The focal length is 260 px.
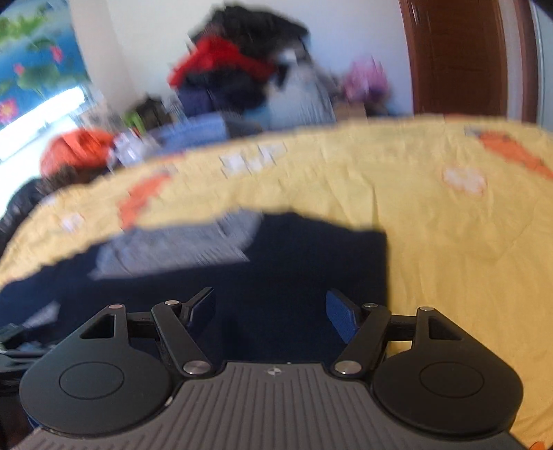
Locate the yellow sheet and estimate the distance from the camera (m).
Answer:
(449, 242), 0.169 m

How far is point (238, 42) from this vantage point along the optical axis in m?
1.28

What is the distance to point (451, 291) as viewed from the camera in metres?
0.14

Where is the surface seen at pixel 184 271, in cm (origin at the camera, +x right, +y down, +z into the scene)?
(-7.9, 3.5, 21.8)

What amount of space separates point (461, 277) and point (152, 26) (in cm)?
282.9

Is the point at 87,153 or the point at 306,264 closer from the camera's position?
the point at 306,264

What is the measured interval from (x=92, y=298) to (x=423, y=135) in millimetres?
465

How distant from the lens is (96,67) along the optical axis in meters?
1.70

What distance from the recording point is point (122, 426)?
3.2cm

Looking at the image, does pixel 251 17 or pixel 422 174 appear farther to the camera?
pixel 251 17

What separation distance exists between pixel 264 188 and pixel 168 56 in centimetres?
247.2

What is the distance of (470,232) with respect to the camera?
0.555 feet

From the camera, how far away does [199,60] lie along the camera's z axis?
3.985 ft

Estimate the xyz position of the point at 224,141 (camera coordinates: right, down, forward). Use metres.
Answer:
(-0.126, -0.235, 0.637)

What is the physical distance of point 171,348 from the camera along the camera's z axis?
0.06m

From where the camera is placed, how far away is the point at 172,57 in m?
1.89

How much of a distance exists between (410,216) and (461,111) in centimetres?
210.4

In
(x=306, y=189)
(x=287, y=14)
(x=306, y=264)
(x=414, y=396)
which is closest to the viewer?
(x=414, y=396)
